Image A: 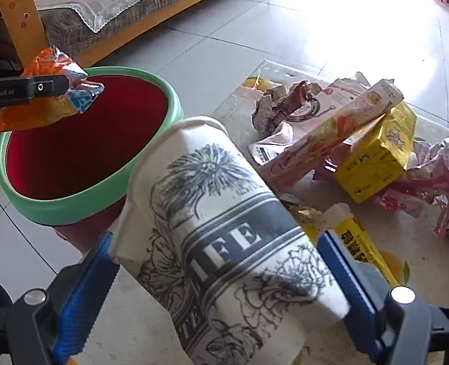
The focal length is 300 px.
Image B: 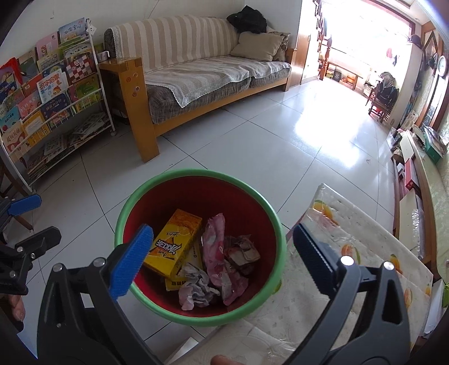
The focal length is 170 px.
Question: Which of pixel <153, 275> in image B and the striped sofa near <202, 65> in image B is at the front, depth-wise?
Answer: It looks like pixel <153, 275> in image B is nearer.

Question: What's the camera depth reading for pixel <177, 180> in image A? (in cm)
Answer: Its depth is about 9.1 cm.

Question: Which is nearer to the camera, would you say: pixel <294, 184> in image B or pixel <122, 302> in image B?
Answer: Pixel <122, 302> in image B is closer to the camera.

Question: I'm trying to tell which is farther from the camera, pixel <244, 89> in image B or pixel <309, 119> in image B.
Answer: I think pixel <309, 119> in image B.

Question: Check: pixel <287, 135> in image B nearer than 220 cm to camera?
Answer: Yes

